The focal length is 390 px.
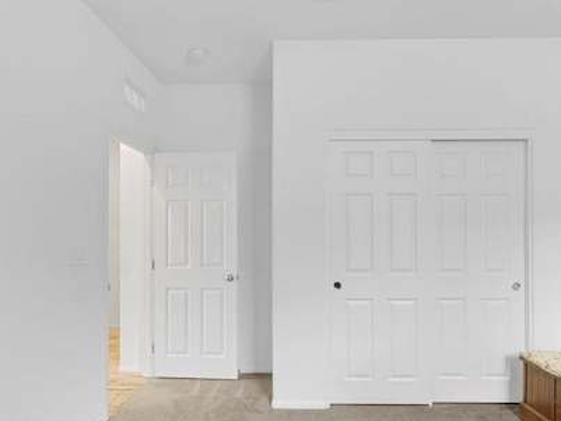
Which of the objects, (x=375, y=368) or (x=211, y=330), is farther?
(x=211, y=330)

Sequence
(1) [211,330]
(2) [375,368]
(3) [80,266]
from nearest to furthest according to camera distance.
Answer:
(3) [80,266], (2) [375,368], (1) [211,330]

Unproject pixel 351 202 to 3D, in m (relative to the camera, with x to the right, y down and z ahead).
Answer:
(0.55, -0.06, 3.02)

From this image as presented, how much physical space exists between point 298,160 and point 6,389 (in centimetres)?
220

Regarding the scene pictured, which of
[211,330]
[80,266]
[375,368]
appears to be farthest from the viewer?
[211,330]

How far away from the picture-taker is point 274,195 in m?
2.97

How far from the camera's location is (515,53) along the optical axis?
300 centimetres

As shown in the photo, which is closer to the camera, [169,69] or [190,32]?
[190,32]

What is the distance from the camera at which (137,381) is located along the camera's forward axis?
11.4 feet

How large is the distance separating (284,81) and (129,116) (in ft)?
4.18

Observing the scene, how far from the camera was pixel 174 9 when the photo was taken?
2.64m

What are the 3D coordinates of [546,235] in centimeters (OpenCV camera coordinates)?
(201, 19, 292)

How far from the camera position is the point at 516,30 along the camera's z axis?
2.89 meters

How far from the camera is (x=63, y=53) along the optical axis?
235cm

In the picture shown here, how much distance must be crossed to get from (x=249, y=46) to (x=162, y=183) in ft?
4.68

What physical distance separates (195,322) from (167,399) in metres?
0.69

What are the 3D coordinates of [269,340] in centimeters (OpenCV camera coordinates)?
(-10, 125, 370)

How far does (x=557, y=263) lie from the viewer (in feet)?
9.50

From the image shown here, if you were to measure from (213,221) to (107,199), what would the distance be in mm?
1033

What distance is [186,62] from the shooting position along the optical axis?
341 centimetres

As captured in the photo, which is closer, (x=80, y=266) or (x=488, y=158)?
(x=80, y=266)

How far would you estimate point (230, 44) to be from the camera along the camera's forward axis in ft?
10.2

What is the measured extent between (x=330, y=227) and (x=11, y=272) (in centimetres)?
201
